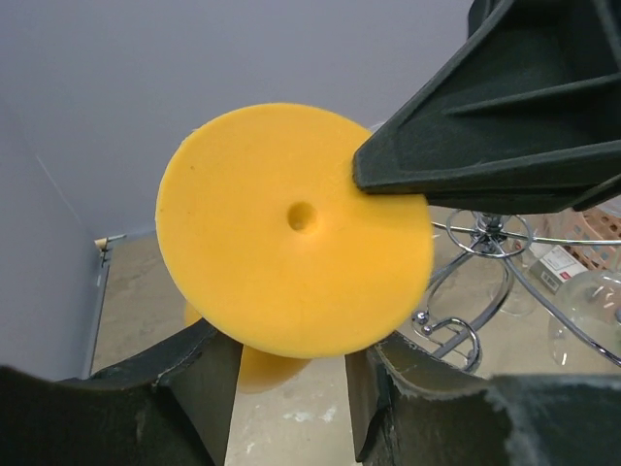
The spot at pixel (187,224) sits 8.9 cm from the camera.
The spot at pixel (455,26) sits 70.1 cm from the camera.
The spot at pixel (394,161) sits 10.4 cm from the camera.
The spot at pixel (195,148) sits 9.6 cm from the camera.
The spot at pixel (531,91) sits 11.4 cm from the camera.
